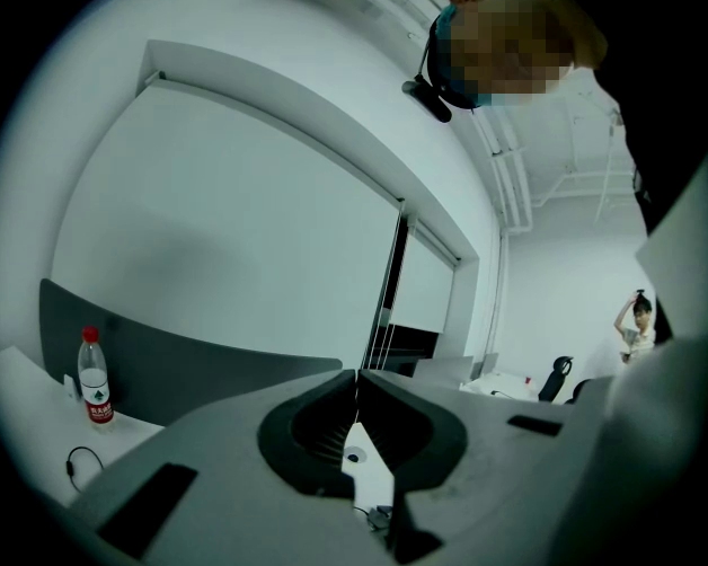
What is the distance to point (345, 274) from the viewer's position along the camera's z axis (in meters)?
0.642

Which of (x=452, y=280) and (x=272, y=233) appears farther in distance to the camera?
(x=452, y=280)

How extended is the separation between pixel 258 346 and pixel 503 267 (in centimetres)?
261.9

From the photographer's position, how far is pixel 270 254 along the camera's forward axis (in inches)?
18.94

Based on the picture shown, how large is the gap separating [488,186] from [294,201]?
2.101 metres

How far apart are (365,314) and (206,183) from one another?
2.382 ft

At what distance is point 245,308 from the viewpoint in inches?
17.45

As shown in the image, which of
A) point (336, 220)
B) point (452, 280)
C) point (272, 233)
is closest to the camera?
point (272, 233)

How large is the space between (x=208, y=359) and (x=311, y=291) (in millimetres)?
365

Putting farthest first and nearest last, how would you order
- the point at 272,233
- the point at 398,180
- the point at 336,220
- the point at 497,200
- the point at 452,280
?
the point at 497,200, the point at 452,280, the point at 398,180, the point at 336,220, the point at 272,233

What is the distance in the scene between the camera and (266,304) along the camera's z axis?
0.481 metres

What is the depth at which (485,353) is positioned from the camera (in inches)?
63.96

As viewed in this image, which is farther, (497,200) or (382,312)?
(497,200)

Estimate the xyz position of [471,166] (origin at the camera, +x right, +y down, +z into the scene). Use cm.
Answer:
(108.7, -107.2, 119.8)

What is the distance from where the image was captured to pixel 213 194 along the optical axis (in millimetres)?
371

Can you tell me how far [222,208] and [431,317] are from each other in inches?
48.80

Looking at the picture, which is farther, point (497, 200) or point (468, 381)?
point (497, 200)

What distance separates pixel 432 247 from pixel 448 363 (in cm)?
72.7

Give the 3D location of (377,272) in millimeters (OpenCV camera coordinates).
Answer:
(101, -47, 736)

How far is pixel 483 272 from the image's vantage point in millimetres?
1252

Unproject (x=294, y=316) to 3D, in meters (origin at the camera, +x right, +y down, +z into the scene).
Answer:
(-0.194, 0.110, 0.534)

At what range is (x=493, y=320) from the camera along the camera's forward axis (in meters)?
1.692

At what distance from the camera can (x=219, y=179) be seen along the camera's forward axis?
1.225ft
